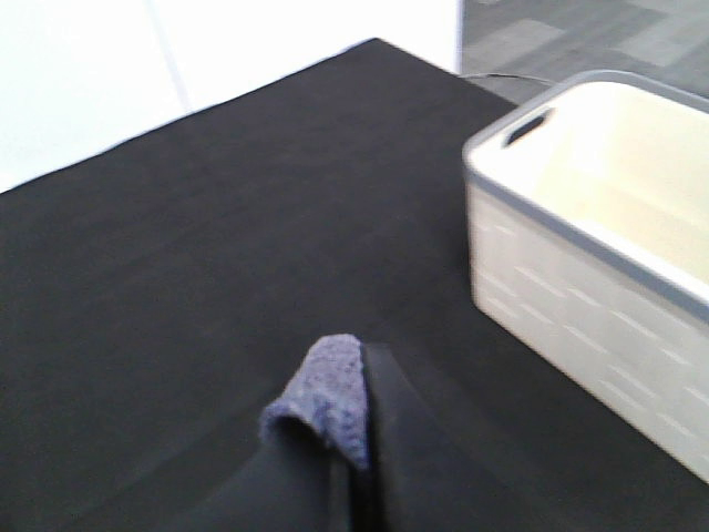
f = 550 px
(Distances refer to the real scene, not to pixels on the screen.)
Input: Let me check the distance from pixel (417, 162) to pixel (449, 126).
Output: Around 0.109 m.
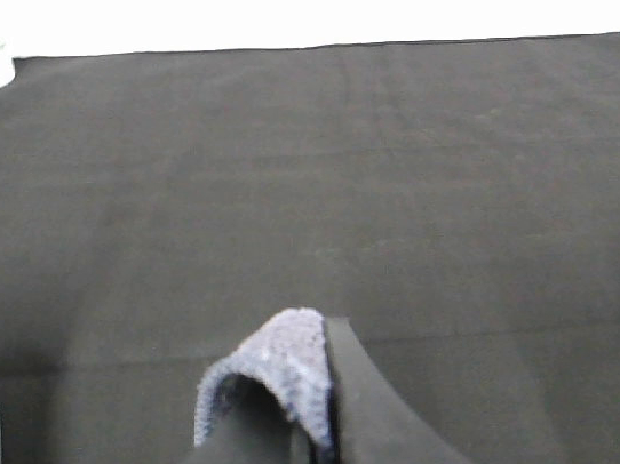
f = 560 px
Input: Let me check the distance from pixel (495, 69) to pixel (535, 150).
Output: Around 0.214 m.
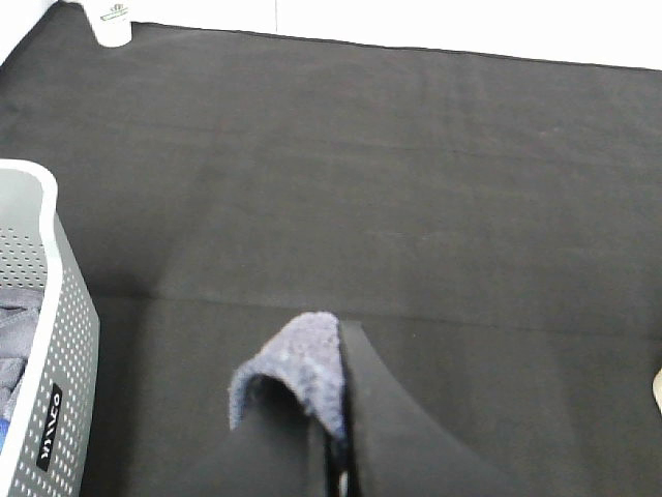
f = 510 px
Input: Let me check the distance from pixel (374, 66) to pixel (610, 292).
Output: Around 0.532 m.
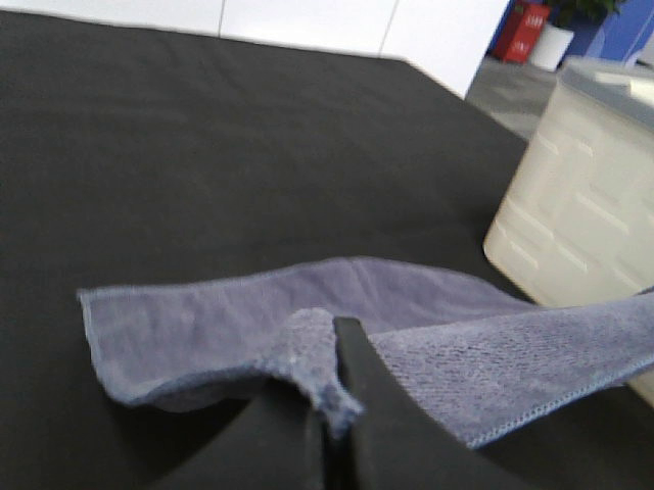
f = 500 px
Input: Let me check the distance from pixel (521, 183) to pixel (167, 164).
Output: Around 0.355 m.
